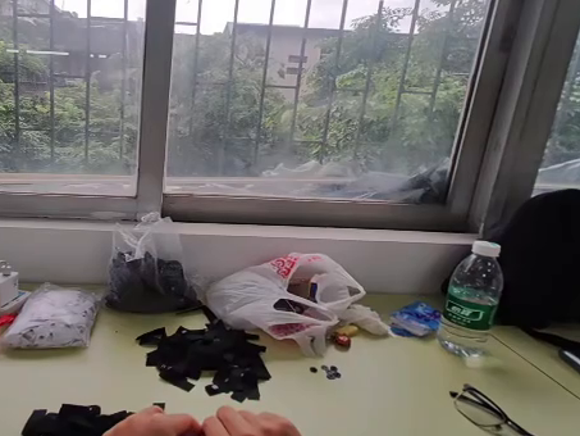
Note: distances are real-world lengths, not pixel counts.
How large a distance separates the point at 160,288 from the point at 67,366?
0.598 feet

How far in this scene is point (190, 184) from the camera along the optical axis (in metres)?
1.11

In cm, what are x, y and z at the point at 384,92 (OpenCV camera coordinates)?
(55.8, -99.9, 246.4)

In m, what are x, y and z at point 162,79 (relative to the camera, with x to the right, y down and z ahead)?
(-0.230, -0.334, 0.666)

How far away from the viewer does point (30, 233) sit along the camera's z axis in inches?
39.42

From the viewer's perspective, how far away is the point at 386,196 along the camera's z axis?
1.00 metres

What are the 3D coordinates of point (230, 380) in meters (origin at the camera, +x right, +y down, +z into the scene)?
(-0.084, 0.274, 0.573)

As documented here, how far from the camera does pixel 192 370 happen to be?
57.2cm

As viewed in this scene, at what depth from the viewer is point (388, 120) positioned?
7.170ft

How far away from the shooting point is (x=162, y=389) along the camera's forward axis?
21.08 inches

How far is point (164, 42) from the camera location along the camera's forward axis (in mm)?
632

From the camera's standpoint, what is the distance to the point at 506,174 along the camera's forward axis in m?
0.92

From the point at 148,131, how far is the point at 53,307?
0.42 metres

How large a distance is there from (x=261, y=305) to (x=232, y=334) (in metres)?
0.08

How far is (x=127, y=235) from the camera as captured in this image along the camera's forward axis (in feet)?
2.07

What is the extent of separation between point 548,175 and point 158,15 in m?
1.11
